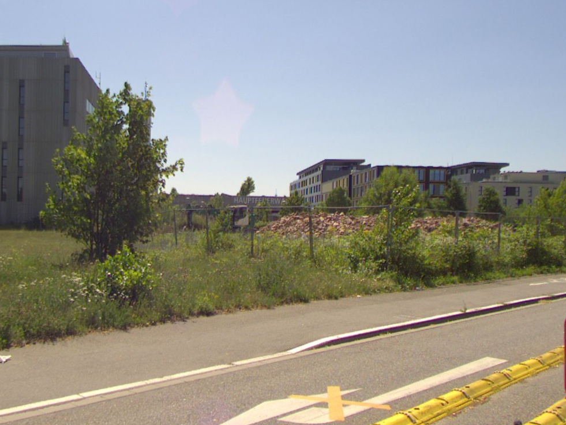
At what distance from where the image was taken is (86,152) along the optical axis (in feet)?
52.5

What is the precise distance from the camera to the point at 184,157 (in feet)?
54.2

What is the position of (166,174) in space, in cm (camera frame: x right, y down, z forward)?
(-344, -109, 1664)

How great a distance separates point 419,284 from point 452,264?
2789mm

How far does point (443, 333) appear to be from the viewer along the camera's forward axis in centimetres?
892

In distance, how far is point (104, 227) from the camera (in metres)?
15.8

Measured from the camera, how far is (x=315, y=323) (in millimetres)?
8834

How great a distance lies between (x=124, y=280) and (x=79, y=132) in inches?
352

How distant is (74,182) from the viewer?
14796mm

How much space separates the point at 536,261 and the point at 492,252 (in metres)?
3.78

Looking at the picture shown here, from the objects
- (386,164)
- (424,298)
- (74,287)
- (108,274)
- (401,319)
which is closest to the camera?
(74,287)

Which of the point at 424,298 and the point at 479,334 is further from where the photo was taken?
the point at 424,298

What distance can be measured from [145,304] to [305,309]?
3005 mm

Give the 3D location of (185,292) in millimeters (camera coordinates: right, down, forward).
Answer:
(-1527, 1199, 8819)

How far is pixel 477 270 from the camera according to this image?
58.6 ft

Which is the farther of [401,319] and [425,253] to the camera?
[425,253]

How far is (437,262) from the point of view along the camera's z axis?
16761mm

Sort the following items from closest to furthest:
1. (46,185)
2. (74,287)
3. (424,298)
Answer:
(74,287) → (424,298) → (46,185)

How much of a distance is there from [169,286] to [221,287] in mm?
1103

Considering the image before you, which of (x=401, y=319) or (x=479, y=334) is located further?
(x=401, y=319)

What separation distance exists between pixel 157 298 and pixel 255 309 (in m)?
1.81

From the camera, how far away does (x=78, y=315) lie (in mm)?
7441

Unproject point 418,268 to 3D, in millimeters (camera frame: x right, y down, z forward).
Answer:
(3474, 1440, 16072)
